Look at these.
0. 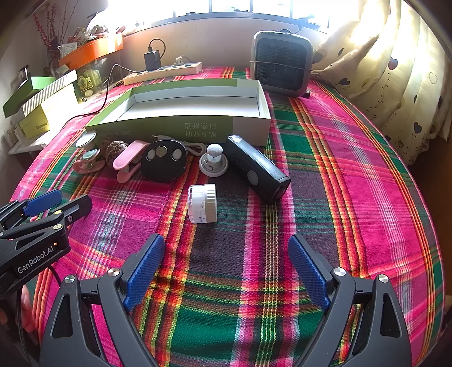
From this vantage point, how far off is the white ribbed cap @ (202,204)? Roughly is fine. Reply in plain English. Close to 11cm.
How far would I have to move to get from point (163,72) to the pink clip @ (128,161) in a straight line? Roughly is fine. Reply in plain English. About 42cm, straight-line.
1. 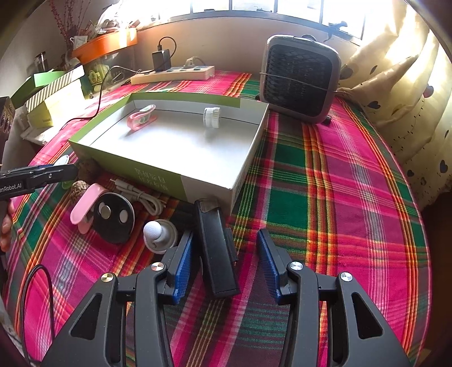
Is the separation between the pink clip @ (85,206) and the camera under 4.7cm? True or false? False
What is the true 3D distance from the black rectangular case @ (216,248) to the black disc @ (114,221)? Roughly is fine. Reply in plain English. About 9cm, straight-line.
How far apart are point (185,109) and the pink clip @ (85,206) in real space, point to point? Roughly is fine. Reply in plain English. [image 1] That's roughly 20cm.
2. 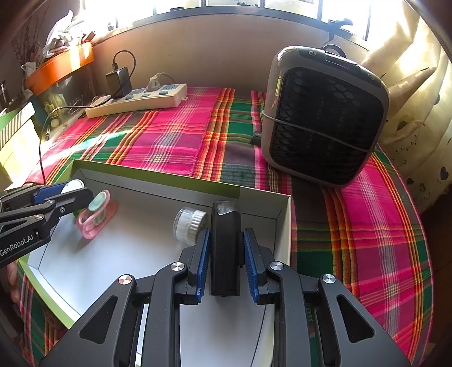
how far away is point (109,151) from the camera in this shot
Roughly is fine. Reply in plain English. Around 21cm.
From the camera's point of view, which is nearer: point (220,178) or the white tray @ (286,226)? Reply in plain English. It's the white tray @ (286,226).
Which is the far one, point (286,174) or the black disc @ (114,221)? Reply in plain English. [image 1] I think point (286,174).
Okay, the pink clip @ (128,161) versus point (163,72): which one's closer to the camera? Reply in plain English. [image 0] The closer one is the pink clip @ (128,161).
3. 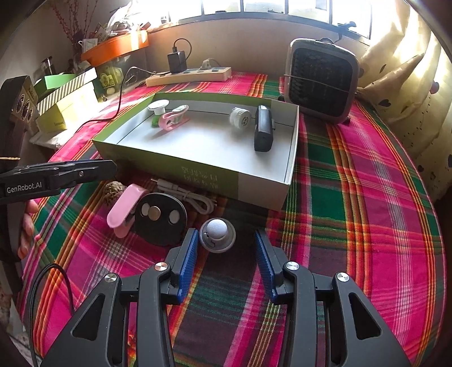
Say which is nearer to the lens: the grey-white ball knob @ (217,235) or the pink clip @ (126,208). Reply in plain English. The grey-white ball knob is closer.
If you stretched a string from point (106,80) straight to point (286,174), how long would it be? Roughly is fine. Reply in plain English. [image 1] Around 67cm, point to point.
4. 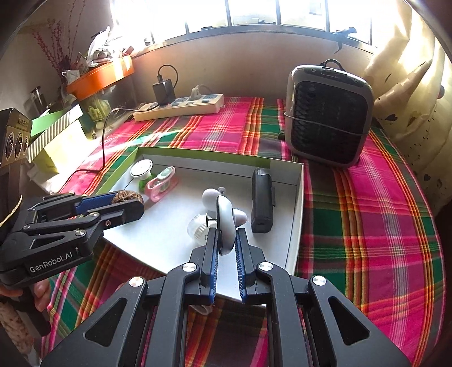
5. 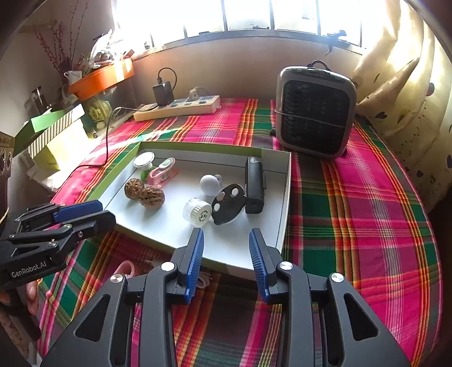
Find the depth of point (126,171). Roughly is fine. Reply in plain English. I'd say 25cm.
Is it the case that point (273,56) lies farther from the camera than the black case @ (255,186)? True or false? True
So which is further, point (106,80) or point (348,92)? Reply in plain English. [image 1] Looks like point (106,80).
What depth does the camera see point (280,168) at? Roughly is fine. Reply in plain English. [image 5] I'd estimate 22cm.
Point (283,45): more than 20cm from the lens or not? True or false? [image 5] True
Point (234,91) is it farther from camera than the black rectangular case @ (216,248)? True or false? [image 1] True
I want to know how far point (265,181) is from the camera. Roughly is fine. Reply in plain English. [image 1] It's about 16cm away.
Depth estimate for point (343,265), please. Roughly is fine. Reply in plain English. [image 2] I'd estimate 12cm.
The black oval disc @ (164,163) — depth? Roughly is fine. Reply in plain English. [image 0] The depth is 15cm.
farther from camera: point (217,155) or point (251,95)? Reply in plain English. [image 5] I think point (251,95).
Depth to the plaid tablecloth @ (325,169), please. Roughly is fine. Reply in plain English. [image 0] 17cm, roughly.
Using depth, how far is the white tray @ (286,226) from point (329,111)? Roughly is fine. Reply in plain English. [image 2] Just about 10cm.
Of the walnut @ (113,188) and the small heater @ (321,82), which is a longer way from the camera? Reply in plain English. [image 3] That would be the small heater.
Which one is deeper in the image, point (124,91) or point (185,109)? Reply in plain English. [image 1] It's point (124,91).
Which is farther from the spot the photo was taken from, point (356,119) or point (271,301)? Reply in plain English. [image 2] The farther one is point (356,119).
